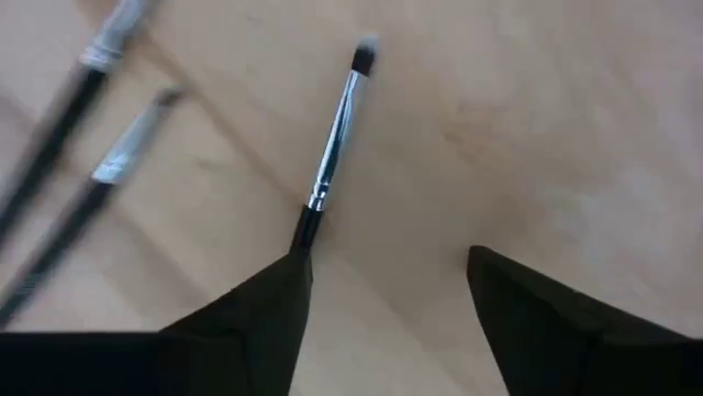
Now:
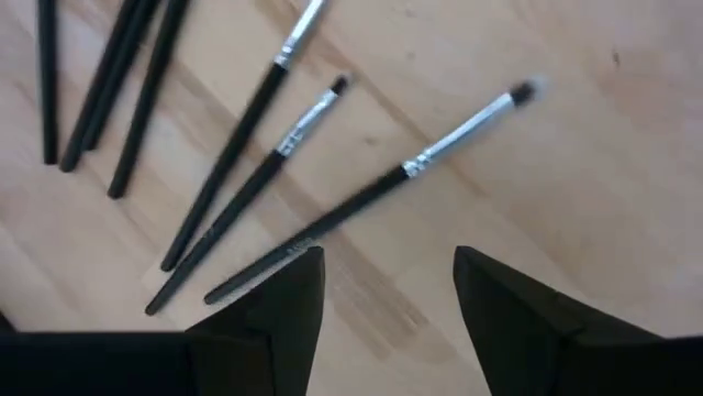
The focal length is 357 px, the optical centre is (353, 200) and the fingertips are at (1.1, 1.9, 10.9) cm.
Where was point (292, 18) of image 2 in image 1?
[108, 6]
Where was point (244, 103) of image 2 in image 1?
[46, 105]
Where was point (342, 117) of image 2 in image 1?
[175, 137]
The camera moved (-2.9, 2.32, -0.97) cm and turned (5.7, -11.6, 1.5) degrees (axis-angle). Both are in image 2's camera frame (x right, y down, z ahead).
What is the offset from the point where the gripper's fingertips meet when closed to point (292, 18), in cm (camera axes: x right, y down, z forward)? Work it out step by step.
Match in image 1: (108, 6)
Lens distortion: small
Without the rotation = (108, 6) rotated by (-5.7, 11.6, -1.5) degrees = (207, 72)
Parallax in x = 207 - 292 = -85 px
Pixels from centre = 207 - 353 = -146 px
Depth = (focal length × move right - pixels from centre × move ahead) / parallax = (357 × (-2.9) - (-146) × (-0.97)) / (-85) = (-1035.3 - 141.62) / (-85) = -1176.92 / (-85) = 13.8 cm
Right of the camera = (x - centre x) × depth / focal length = (292 - 353) × 13.8 / 357 = -2.4 cm
Down from the camera = (y - centre y) × depth / focal length = (18 - 200) × 13.8 / 357 = -7.0 cm
Offset = (right, down, depth) - fingertips = (-2.4, -7.0, 13.8) - (1.1, 1.9, 10.9) = (-3.5, -8.9, 2.9) cm
If I closed now, would that point be between the fingertips? no
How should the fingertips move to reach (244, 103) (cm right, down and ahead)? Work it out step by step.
Match in image 1: (46, 105)
Lens distortion: small
Without the rotation = (46, 105) rotated by (-5.7, 11.6, -1.5) degrees = (157, 158)
Parallax in x = 157 - 244 = -87 px
Pixels from centre = 157 - 353 = -196 px
Depth = (focal length × move right - pixels from centre × move ahead) / parallax = (357 × (-2.9) - (-196) × (-0.97)) / (-87) = (-1035.3 - 190.12) / (-87) = -1225.42 / (-87) = 14.1 cm
Right of the camera = (x - centre x) × depth / focal length = (244 - 353) × 14.1 / 357 = -4.3 cm
Down from the camera = (y - centre y) × depth / focal length = (103 - 200) × 14.1 / 357 = -3.8 cm
Offset = (right, down, depth) - fingertips = (-4.3, -3.8, 14.1) - (1.1, 1.9, 10.9) = (-5.4, -5.7, 3.2) cm
If I closed now, would that point be between the fingertips? no
